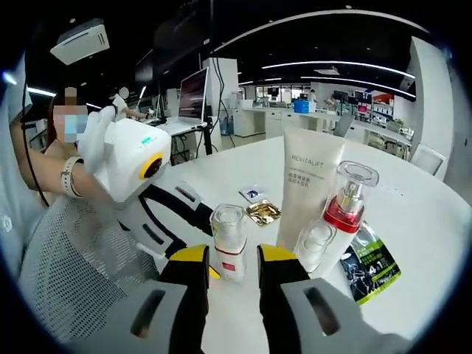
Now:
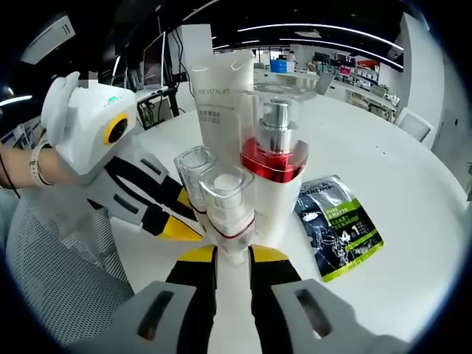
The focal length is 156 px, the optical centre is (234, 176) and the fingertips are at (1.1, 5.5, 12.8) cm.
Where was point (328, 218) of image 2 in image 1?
[359, 256]
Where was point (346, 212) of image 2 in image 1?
[373, 251]
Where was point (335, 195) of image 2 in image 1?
[364, 237]
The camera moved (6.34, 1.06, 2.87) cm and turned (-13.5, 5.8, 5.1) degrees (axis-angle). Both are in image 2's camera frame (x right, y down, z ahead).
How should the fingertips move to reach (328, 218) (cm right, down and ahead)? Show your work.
Same point in image 1: (359, 256)
Lens distortion: too large to triangulate
Depth ≈ 18.1 cm
Right of the camera ≈ 13.0 cm
Down from the camera ≈ 5.8 cm
Offset = (right, down, depth) − fingertips = (13.0, 5.8, 18.1) − (1.1, 5.5, 12.8) = (11.9, 0.3, 5.3) cm
Between the fingers? no
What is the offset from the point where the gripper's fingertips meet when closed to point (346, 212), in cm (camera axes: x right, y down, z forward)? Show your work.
Same point in image 1: (373, 251)
Lens distortion: too large to triangulate
Depth ≈ 18.1 cm
Right of the camera ≈ 16.6 cm
Down from the camera ≈ 5.3 cm
Offset = (right, down, depth) − fingertips = (16.6, 5.3, 18.1) − (1.1, 5.5, 12.8) = (15.5, -0.2, 5.3) cm
Between the fingers? no
